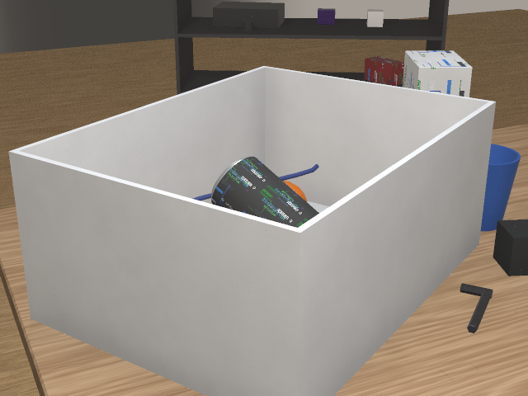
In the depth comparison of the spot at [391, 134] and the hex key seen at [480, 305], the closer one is the hex key seen at [480, 305].
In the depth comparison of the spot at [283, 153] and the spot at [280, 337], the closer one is the spot at [280, 337].
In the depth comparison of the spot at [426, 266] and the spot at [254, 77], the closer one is the spot at [426, 266].
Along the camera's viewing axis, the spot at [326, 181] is 985mm out.
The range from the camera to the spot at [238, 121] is 959mm.
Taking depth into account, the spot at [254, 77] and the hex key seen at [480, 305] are 398mm apart.
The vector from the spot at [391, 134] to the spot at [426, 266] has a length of 205mm.
